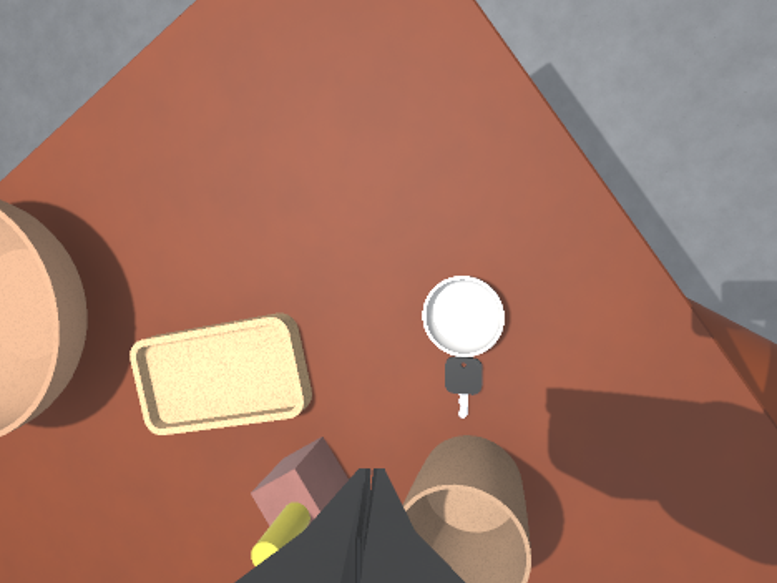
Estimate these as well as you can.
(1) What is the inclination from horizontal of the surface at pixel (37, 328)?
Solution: 0 degrees
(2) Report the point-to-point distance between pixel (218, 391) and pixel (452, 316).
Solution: 203 mm
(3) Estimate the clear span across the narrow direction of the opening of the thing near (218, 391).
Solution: 69 mm
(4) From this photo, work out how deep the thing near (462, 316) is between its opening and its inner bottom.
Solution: 12 mm
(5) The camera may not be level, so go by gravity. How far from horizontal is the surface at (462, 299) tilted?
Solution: 0 degrees
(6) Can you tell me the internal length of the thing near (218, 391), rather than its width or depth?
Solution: 132 mm
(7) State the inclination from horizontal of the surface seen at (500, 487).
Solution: 88 degrees
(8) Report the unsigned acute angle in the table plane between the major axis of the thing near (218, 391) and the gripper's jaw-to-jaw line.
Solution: 12 degrees
